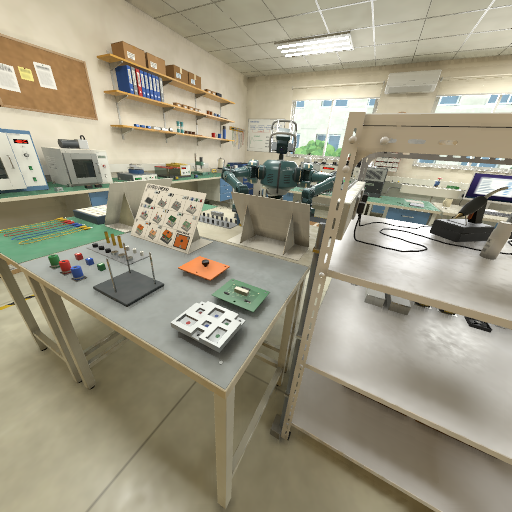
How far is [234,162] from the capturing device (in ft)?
18.814

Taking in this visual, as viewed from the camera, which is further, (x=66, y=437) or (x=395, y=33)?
(x=395, y=33)

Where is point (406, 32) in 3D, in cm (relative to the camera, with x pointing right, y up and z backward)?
(212.9, 316.2, -304.5)

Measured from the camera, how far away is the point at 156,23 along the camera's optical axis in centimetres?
318.4

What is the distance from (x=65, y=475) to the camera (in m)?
0.895

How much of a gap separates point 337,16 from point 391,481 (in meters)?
4.486

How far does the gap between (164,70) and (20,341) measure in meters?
3.759

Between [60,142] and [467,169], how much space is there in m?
6.507

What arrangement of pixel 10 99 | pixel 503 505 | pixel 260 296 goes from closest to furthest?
pixel 260 296
pixel 503 505
pixel 10 99

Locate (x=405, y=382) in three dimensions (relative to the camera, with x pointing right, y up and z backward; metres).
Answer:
(0.536, -0.454, -0.772)

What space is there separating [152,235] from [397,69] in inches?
218.50

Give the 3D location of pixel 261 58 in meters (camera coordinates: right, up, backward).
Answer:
(0.108, 3.874, -4.222)

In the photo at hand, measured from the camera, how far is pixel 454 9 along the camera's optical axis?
2.531 meters

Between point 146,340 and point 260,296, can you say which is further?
point 260,296

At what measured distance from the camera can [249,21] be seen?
3.047 meters

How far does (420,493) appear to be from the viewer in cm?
80.5

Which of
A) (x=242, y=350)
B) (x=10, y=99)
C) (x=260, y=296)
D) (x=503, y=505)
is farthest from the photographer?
(x=10, y=99)

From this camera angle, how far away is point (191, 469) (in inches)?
36.87

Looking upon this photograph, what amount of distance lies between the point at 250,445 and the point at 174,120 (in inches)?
181.13

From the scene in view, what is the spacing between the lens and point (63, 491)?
2.802 feet

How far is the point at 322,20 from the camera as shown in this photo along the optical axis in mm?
2909

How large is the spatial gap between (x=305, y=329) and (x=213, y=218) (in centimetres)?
107.8

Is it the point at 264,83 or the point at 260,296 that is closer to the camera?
the point at 260,296
